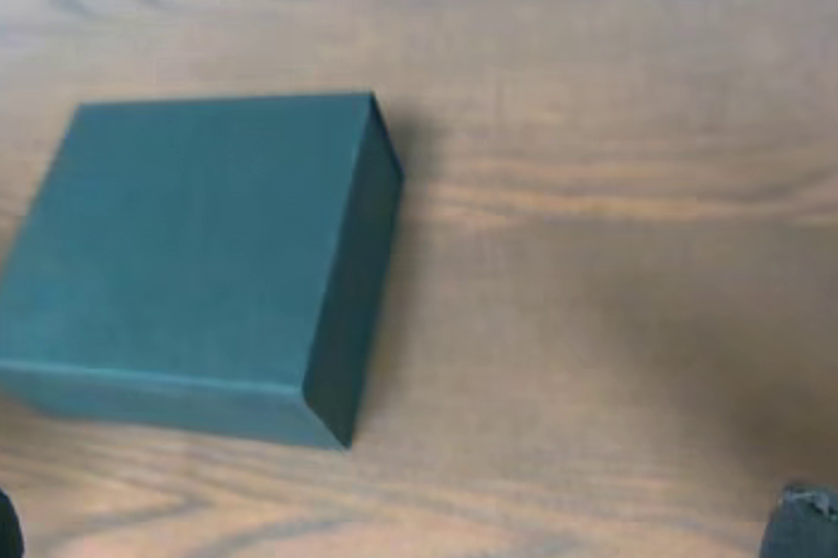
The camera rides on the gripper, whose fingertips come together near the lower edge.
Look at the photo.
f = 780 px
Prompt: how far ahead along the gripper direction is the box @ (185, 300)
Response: Approximately 11.0in

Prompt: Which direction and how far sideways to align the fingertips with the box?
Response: 4.0in to the left

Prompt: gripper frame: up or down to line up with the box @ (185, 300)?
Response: Down

